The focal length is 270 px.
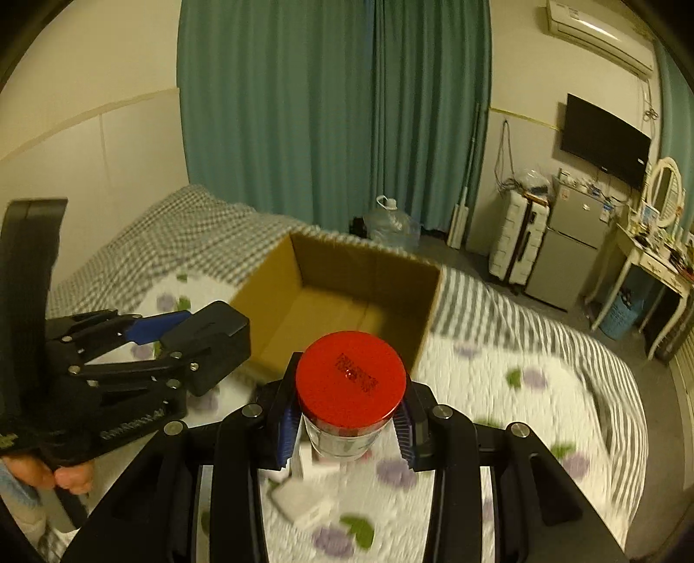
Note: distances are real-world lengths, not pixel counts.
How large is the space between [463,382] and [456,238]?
6.341 feet

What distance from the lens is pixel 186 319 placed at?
6.67 inches

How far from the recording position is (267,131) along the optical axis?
1155 mm

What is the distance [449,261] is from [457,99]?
1.263 m

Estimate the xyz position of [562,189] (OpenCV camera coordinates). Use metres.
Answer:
(1.224, -0.579, 1.067)

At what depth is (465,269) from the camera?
5.929 ft

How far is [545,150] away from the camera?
125.6 centimetres

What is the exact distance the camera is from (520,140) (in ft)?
4.396

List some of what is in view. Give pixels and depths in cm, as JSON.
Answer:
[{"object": "red-lidded jar", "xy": [350, 381], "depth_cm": 8.6}]

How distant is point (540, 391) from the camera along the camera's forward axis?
27.5 cm

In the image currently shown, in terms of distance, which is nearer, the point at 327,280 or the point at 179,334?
the point at 179,334

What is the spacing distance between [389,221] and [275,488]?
1513 millimetres

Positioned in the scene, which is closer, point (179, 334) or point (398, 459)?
point (179, 334)

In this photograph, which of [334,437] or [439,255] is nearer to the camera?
[334,437]

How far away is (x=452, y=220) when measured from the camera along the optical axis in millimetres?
1979

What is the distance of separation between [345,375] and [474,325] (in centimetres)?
36.0

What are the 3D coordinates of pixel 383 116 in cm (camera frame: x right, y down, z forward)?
(29.1, -139.5, 179.5)

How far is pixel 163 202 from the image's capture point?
77.7 centimetres
